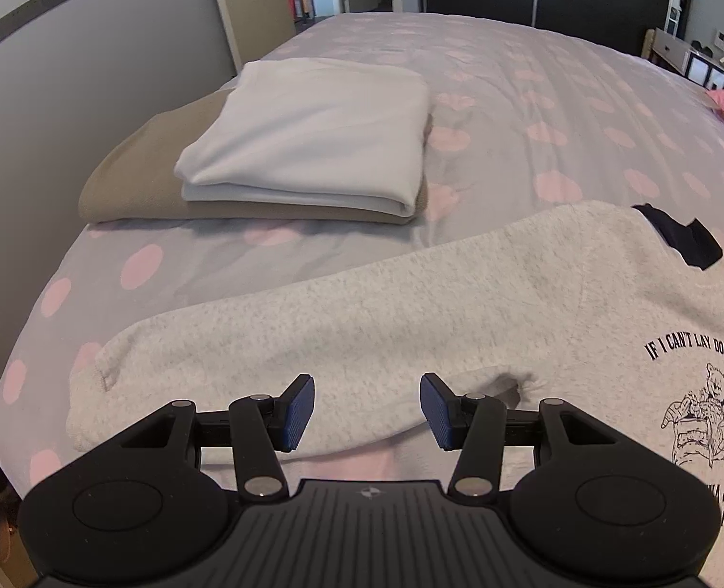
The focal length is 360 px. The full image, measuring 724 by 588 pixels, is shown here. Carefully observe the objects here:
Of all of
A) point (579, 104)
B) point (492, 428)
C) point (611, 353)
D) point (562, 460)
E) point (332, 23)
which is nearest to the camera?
point (562, 460)

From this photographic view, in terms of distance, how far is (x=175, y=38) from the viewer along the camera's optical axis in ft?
3.772

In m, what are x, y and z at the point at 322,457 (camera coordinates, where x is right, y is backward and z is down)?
(-0.031, -0.261, 0.127)

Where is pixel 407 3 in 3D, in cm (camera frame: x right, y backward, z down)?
(25.9, -161.8, -172.5)

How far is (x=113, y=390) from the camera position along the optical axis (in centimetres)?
29.2

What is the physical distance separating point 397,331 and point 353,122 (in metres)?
0.238

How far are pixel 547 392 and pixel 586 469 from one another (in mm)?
206

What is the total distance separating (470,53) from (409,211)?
69.3cm

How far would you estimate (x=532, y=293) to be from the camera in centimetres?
31.1

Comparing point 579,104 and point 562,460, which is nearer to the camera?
point 562,460

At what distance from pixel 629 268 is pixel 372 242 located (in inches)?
11.17

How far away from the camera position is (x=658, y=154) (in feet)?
1.538

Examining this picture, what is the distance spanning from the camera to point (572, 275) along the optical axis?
30.8 centimetres

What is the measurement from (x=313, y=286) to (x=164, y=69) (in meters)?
1.540

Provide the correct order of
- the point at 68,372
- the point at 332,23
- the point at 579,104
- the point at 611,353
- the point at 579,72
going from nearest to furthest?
the point at 611,353 → the point at 68,372 → the point at 579,104 → the point at 579,72 → the point at 332,23

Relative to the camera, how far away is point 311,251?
1.237 feet

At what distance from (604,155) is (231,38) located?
1.787 m

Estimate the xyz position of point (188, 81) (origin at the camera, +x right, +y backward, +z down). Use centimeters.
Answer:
(-81.6, -133.6, -99.7)

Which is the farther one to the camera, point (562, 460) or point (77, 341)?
point (77, 341)

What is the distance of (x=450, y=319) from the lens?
0.290 m

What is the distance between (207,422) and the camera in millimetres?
92

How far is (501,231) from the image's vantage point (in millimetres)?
348

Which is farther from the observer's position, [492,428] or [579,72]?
[579,72]
